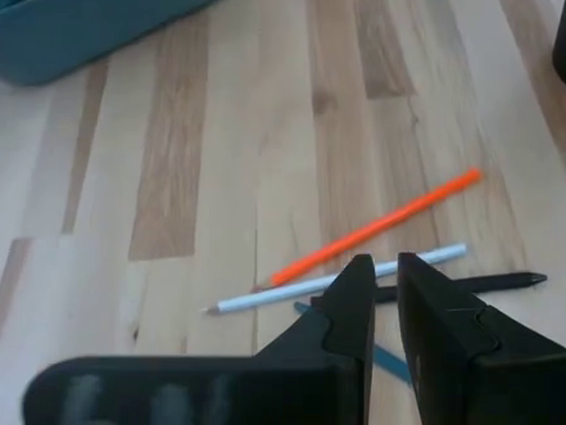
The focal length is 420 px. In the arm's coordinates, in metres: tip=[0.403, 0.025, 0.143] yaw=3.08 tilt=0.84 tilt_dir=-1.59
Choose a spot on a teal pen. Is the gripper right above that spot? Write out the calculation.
Teal pen: at (385, 360)
Spot straight below the gripper: (375, 349)
Offset right in the picture ≈ 0.005 m
Offset up in the picture ≈ -0.007 m
Picture right, in the arm's axes = (cos(yaw), sin(yaw)) = (cos(3.08), sin(3.08)) = (-0.998, 0.062)
Picture up, in the arm's axes = (-sin(yaw), cos(yaw)) = (-0.062, -0.998)
Move = offset right × picture right + offset up × picture up = 0.005 × (-0.998, 0.062) + (-0.007) × (-0.062, -0.998) = (-0.005, 0.007) m
Target = tip + move = (0.403, 0.025) + (-0.005, 0.007) = (0.398, 0.032) m
Length of the move = √((-0.005)² + 0.007²) = 0.009 m
Lined up (within 0.02 m)? 0.009 < 0.02, so yes
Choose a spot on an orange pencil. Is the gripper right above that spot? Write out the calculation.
Orange pencil: at (299, 268)
Spot straight below the gripper: (375, 349)
Offset right in the picture ≈ -0.048 m
Offset up in the picture ≈ 0.049 m
Picture right, in the arm's axes = (cos(yaw), sin(yaw)) = (cos(3.08), sin(3.08)) = (-0.998, 0.062)
Picture up, in the arm's axes = (-sin(yaw), cos(yaw)) = (-0.062, -0.998)
Move = offset right × picture right + offset up × picture up = -0.048 × (-0.998, 0.062) + 0.049 × (-0.062, -0.998) = (0.045, -0.052) m
Target = tip + move = (0.403, 0.025) + (0.045, -0.052) = (0.448, -0.027) m
Length of the move = √(0.045² + (-0.052)²) = 0.069 m
Lined up (within 0.02 m)? 0.069 ≥ 0.02, so no
